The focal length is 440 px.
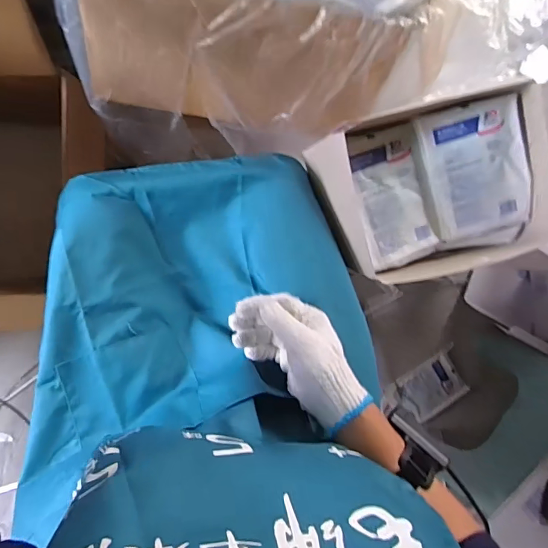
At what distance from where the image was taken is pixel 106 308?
50.7cm

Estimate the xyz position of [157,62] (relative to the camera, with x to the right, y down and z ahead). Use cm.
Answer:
(-15.4, -27.9, 56.9)

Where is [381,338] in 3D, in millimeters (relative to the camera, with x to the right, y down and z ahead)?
(273, 164, 1166)

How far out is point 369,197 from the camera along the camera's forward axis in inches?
24.33

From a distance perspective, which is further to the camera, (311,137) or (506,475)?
(506,475)

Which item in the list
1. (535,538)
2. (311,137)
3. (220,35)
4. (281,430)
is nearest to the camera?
(281,430)

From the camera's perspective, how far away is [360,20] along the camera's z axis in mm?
521

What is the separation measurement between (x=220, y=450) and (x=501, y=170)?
54.6cm

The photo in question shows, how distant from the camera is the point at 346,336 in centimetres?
53.5

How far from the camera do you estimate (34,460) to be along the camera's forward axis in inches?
18.51

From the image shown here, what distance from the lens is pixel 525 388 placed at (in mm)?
993

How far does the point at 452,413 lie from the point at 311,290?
0.917m

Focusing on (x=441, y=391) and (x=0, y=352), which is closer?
(x=0, y=352)

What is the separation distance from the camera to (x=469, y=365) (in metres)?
1.192

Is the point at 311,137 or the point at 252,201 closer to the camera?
the point at 252,201

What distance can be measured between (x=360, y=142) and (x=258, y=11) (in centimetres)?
21.5

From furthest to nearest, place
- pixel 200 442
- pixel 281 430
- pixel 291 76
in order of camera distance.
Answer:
pixel 291 76
pixel 281 430
pixel 200 442

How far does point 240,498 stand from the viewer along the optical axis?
11.60 inches

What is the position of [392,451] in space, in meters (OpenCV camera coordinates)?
(0.110, 0.166, 0.432)

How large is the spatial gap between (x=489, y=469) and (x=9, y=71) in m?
1.220

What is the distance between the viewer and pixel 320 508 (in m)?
0.295

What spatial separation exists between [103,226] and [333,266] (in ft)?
0.933

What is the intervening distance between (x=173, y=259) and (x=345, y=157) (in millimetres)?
254
